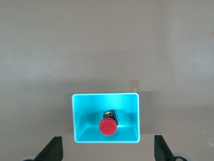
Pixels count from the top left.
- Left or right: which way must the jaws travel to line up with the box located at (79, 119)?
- Easy: left.
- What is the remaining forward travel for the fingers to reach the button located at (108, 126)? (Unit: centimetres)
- 15.9 centimetres or so.
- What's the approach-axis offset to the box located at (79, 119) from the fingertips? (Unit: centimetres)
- I'd say 19.8 centimetres.
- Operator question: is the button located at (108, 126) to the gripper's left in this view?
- yep
